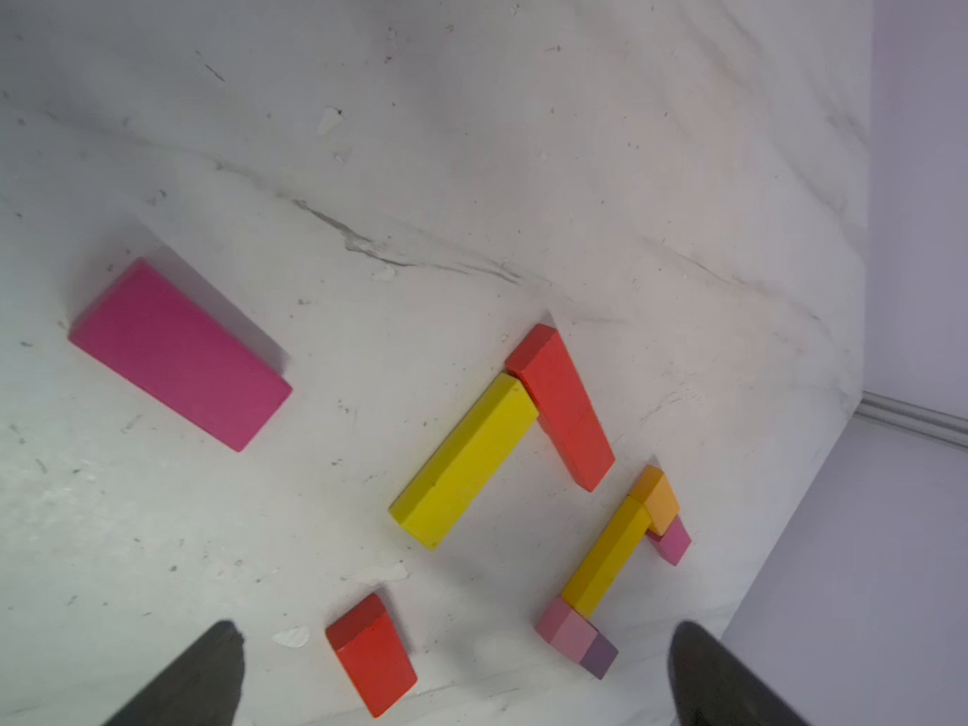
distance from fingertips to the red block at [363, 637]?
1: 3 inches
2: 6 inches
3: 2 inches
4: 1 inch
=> 2: 6 inches
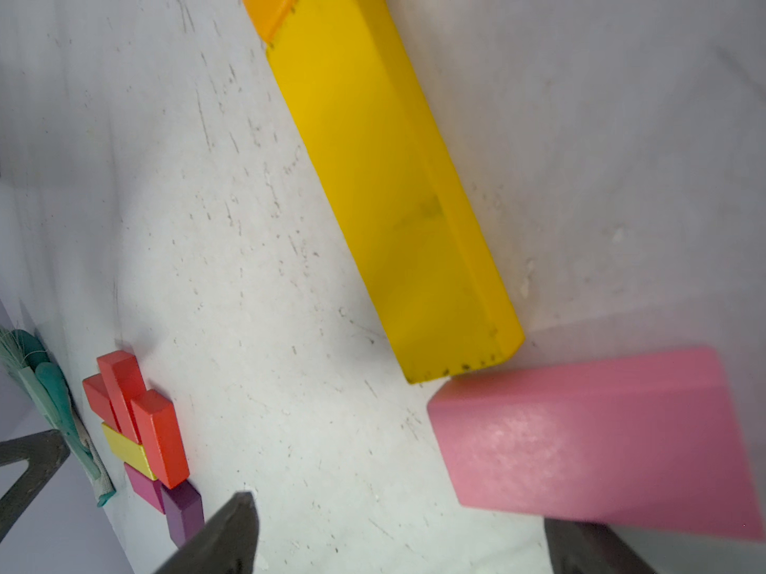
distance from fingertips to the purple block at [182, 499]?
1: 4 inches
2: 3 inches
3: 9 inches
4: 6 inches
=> 3: 9 inches
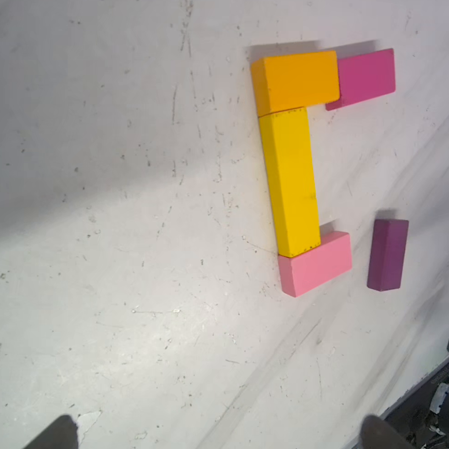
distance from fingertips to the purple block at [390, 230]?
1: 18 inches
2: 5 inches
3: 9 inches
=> 3: 9 inches
